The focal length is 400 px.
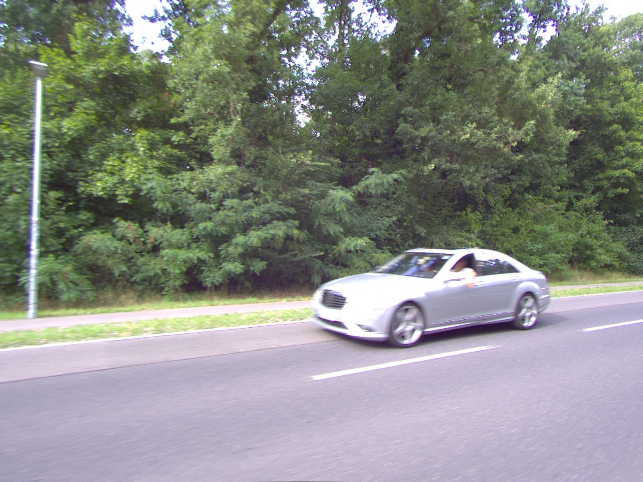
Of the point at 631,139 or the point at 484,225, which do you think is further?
the point at 631,139

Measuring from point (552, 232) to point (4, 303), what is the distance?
23710 mm

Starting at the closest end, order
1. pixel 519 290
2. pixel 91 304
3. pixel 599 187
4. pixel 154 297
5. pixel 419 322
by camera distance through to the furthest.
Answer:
pixel 419 322 → pixel 519 290 → pixel 91 304 → pixel 154 297 → pixel 599 187

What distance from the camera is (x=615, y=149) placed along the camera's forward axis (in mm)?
27814

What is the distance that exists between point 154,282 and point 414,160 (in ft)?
41.0

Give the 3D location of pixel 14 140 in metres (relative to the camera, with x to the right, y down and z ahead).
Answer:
(-9.23, -2.91, 11.55)

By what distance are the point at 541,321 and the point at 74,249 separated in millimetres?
12429

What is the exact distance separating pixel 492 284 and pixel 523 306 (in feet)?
3.45

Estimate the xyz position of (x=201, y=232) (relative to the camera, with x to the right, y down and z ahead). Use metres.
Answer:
(-3.72, -0.26, 12.12)

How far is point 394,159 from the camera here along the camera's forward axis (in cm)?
1875

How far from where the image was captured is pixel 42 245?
33.8 feet

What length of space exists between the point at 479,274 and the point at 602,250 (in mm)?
26049

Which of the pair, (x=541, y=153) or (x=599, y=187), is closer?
(x=541, y=153)

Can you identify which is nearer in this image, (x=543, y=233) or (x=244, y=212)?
(x=244, y=212)

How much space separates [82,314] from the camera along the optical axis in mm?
8700

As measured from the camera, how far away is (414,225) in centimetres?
1746

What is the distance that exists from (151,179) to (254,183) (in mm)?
3342

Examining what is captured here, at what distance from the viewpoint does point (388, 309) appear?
6.61 meters

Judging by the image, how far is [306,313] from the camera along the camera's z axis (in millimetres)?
8449

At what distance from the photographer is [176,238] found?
1239 centimetres

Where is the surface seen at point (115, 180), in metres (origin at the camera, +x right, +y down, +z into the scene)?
(-6.59, -1.84, 12.39)

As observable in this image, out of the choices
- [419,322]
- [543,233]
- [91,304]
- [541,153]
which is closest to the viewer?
[419,322]

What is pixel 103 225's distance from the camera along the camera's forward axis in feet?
42.9
